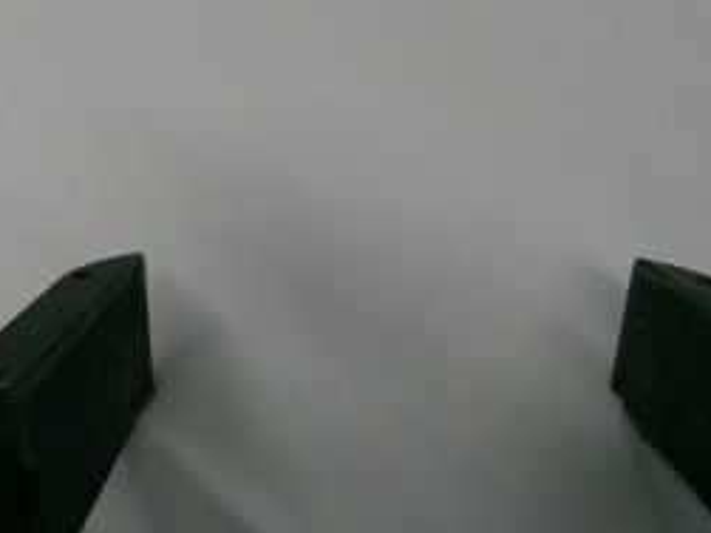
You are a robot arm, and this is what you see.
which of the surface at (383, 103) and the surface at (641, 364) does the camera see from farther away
Probably the surface at (383, 103).

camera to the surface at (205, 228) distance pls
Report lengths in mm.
113 millimetres or so.

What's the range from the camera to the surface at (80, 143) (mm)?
121 millimetres, roughly.

